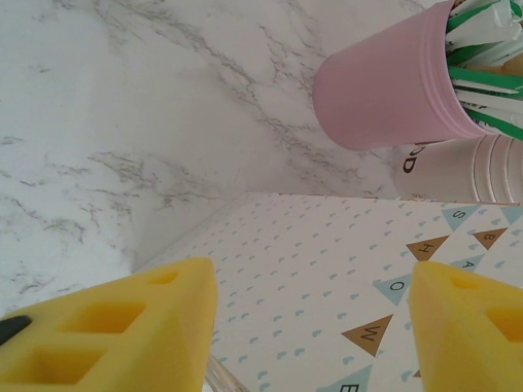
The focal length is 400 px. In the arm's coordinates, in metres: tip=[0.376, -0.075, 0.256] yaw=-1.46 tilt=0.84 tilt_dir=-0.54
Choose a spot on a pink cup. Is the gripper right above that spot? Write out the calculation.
Pink cup: pixel (384, 91)
Going straight down, the gripper lands at: (130, 228)
Gap right in the image ≈ 0.165 m
Gap up in the image ≈ 0.110 m
Image right, in the arm's axes = (cos(yaw), sin(yaw)) = (cos(-1.46), sin(-1.46)) = (0.111, -0.994)
Image up, in the arm's axes = (-sin(yaw), cos(yaw)) = (0.994, 0.111)
Move = gap right · image right + gap up · image up = 0.165 · (0.111, -0.994) + 0.110 · (0.994, 0.111) = (0.128, -0.152) m
New position = tip + move = (0.376, -0.075) + (0.128, -0.152) = (0.504, -0.227) m
Length of the move = √(0.128² + (-0.152)²) = 0.199 m
Lined up (within 0.02 m)? 0.199 ≥ 0.02, so no
